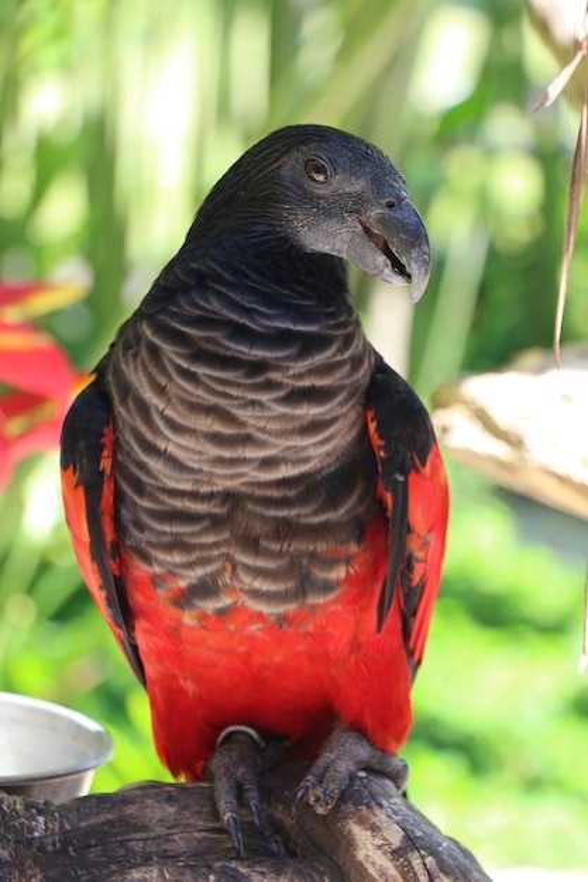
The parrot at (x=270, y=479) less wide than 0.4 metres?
Yes.
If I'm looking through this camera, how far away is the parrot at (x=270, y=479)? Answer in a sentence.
From the viewpoint of this photo, the parrot at (x=270, y=479) is 0.838 metres away.
